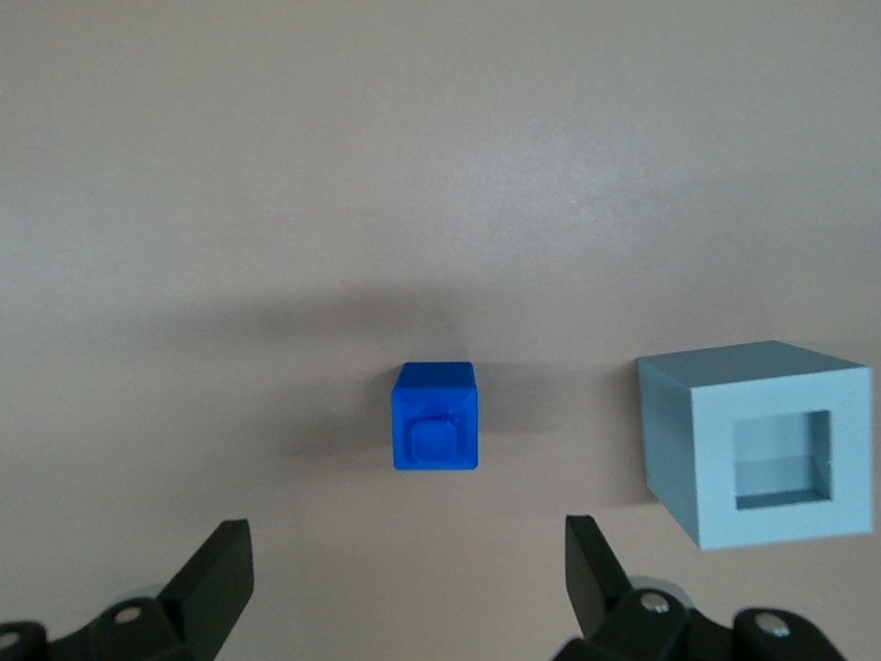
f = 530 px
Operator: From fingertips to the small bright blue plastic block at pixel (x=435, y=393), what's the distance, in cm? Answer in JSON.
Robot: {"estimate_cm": 12.7}
